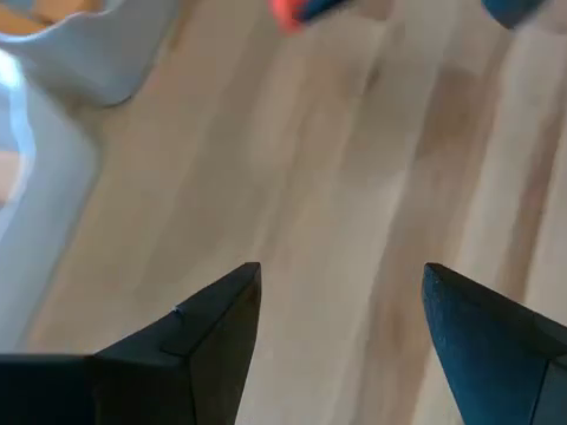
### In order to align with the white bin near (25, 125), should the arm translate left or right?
left

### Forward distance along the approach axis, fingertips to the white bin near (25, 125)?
8.7 centimetres

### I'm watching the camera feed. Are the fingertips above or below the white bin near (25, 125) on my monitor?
below

